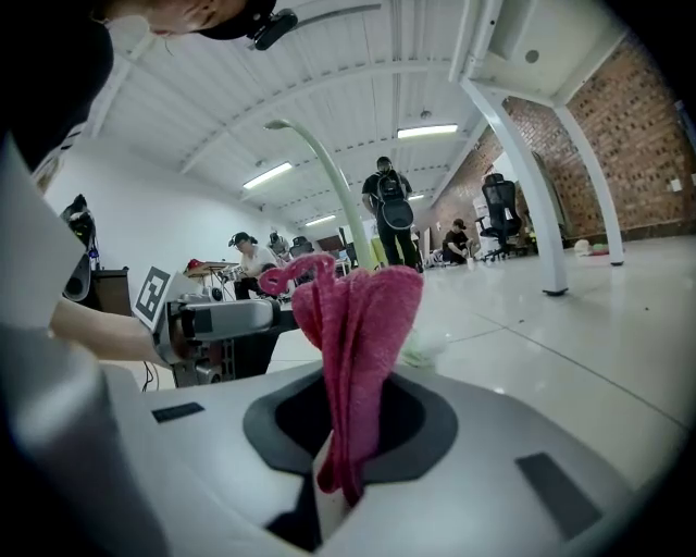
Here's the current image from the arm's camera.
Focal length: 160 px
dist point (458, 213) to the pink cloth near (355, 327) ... 5.3 meters
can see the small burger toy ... false
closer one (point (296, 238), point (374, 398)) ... point (374, 398)
